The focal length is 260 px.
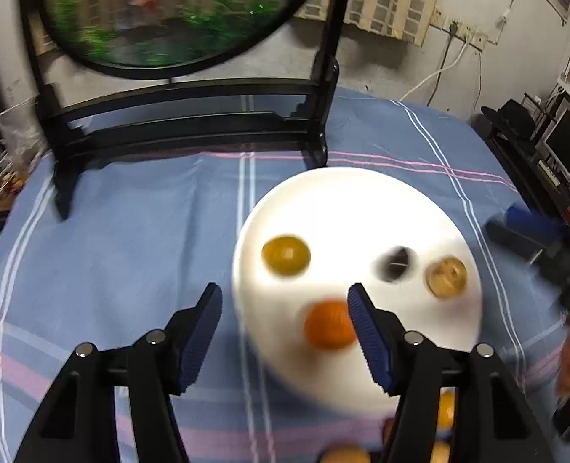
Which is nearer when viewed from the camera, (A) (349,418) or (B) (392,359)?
(B) (392,359)

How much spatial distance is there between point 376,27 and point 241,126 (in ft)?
2.031

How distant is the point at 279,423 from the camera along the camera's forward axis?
16.7 cm

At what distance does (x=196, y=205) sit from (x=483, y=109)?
126.8 centimetres

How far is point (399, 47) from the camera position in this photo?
715 millimetres

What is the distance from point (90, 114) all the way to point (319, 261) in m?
0.309

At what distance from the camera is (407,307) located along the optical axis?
230 millimetres

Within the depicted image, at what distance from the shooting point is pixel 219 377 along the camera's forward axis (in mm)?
182

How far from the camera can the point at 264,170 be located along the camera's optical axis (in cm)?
31.7

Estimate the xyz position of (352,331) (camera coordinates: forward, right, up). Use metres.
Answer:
(0.178, 0.050, -0.075)

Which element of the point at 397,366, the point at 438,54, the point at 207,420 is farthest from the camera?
the point at 438,54

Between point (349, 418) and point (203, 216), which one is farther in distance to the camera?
point (203, 216)

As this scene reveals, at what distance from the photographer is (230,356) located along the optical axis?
0.192 m

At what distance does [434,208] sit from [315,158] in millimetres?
159

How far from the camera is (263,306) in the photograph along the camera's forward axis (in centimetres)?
20.8

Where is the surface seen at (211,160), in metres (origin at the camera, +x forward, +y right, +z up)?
(0.311, -0.093, 0.089)

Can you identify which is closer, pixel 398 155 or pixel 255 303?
pixel 255 303

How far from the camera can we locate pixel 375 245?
0.265m

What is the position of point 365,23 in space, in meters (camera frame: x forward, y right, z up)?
(0.539, 0.236, 0.597)

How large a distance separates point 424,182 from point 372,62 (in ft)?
2.431

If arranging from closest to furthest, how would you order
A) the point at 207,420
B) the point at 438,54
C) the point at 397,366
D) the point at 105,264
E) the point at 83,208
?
the point at 397,366 → the point at 207,420 → the point at 105,264 → the point at 83,208 → the point at 438,54

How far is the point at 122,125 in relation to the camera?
0.254m

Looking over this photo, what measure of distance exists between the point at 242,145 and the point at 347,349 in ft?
0.917
